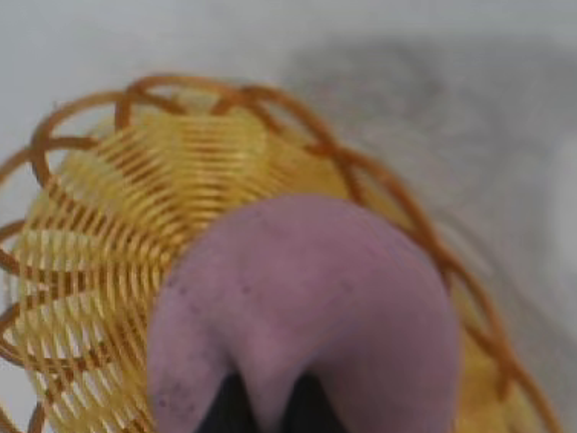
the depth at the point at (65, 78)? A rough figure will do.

roughly 25cm

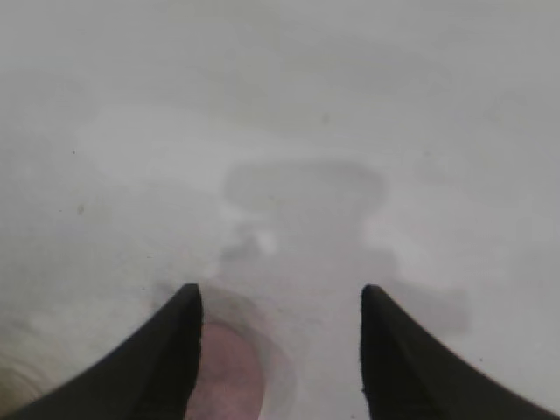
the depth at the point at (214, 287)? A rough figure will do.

roughly 24cm

